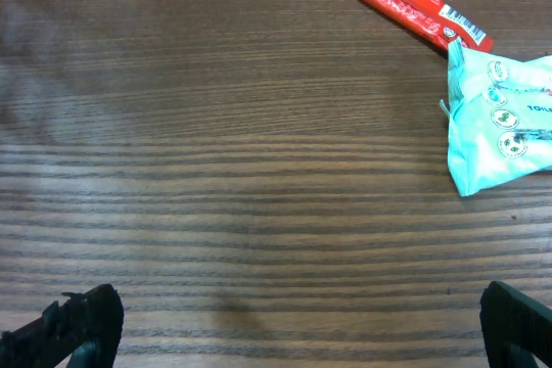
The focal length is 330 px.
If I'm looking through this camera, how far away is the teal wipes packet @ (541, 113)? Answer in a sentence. The camera is 173 mm from the teal wipes packet @ (541, 113).
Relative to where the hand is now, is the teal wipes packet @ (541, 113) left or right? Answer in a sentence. Pretty sure it's right.
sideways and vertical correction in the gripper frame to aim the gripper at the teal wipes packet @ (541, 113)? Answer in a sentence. To center the teal wipes packet @ (541, 113) on the tool axis, the gripper moves 122 mm right and 30 mm up.
